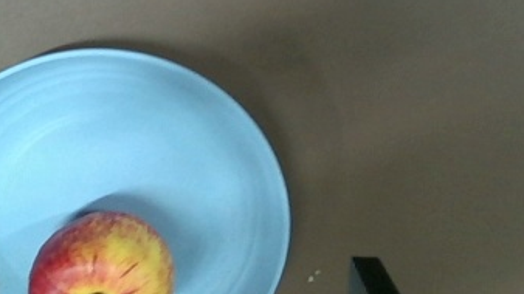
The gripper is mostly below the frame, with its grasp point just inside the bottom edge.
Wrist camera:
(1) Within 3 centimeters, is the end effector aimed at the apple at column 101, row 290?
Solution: No.
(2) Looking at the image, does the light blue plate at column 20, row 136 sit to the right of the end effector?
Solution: No.
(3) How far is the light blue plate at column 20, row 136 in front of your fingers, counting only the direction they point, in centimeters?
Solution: 15.3 centimeters.
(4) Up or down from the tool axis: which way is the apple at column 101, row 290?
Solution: Down.
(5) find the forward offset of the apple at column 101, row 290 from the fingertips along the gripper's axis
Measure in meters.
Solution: 0.109 meters.
